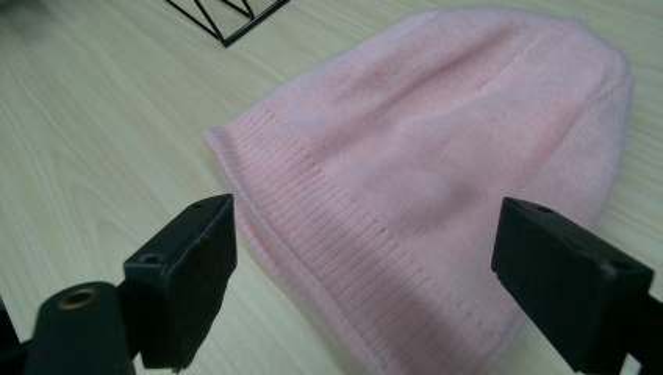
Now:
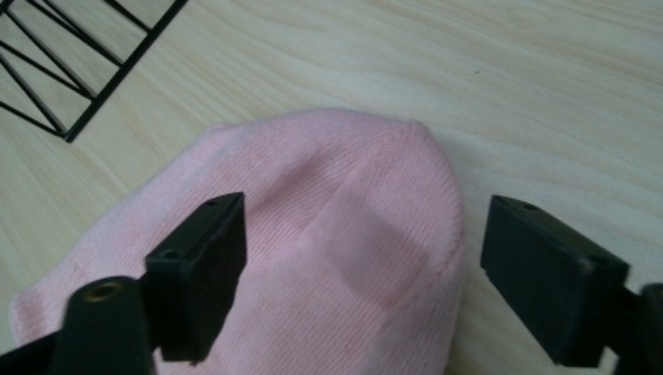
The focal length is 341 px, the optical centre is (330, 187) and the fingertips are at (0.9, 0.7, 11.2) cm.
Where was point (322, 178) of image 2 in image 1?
[505, 49]
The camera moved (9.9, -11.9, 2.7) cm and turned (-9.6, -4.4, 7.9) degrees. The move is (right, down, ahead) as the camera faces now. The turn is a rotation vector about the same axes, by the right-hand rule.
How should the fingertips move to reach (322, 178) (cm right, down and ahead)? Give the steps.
In image 1: (505, 49)
Lens distortion: small
With the camera's turn undone = (505, 49) rotated by (9.6, 4.4, -7.9) degrees = (531, -60)
Disparity in y = -60 − 178 = -238 px
Pixels from centre = -60 − 187 = -247 px
Depth = (focal length × move down − pixels from centre × move ahead) ÷ disparity = (341 × (-11.9) − (-247) × 2.7) ÷ (-238) = (-4057.9 − (-666.9)) ÷ (-238) = -3391 ÷ (-238) = 14.2 cm
Right of the camera = (x − centre x) × depth ÷ focal length = (322 − 330) × 14.2 ÷ 341 = -0.3 cm
Down from the camera = (y − centre y) × depth ÷ focal length = (178 − 187) × 14.2 ÷ 341 = -0.4 cm
Offset = (right, down, depth) − fingertips = (-0.3, -0.4, 14.2) − (0.9, 0.7, 11.2) = (-1.2, -1.1, 3.0) cm
Would the fingertips close on that exact spot? no
